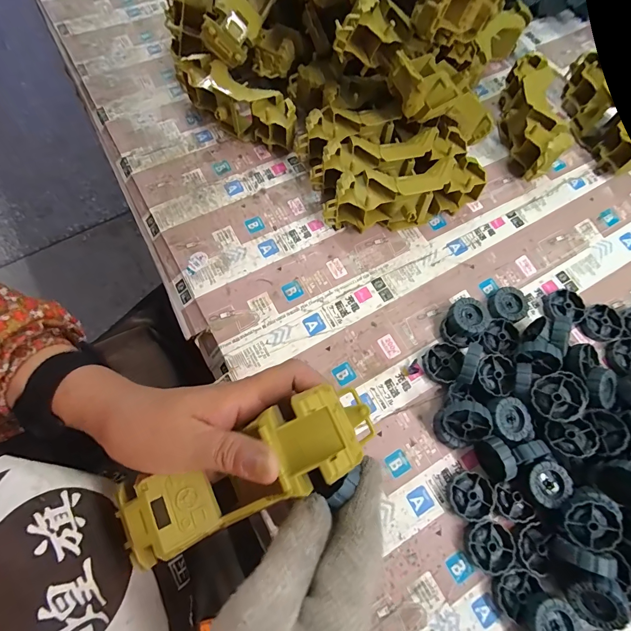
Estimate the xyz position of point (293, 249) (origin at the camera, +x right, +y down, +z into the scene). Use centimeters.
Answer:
(-2.5, -7.5, 39.9)

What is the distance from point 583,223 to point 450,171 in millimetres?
189

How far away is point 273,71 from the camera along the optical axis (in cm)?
45.3

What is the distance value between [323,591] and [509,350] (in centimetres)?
28.2

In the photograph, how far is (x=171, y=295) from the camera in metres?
0.389

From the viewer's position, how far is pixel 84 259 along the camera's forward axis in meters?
1.238

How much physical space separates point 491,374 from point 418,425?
85 millimetres

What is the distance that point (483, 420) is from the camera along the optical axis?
0.307 m

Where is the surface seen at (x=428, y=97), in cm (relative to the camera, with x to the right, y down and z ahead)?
(12.1, -23.4, 37.8)

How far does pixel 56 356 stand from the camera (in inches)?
9.81

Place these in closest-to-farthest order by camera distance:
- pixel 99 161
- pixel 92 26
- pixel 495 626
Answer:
1. pixel 495 626
2. pixel 92 26
3. pixel 99 161

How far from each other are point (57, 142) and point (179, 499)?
1.715 metres

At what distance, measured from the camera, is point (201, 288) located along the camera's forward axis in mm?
380

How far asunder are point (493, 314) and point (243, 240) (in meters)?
0.286

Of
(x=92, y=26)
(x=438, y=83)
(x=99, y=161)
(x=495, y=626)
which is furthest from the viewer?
(x=99, y=161)

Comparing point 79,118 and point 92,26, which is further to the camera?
point 79,118

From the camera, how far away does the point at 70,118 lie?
1420 mm

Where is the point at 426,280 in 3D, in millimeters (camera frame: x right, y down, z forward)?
(123, -39, 390)

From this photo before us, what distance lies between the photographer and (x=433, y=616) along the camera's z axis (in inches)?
11.53

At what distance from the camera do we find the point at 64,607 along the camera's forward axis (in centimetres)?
20.2

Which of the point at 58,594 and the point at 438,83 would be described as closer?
the point at 58,594

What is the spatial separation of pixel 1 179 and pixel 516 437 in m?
1.863

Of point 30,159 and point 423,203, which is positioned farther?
point 30,159
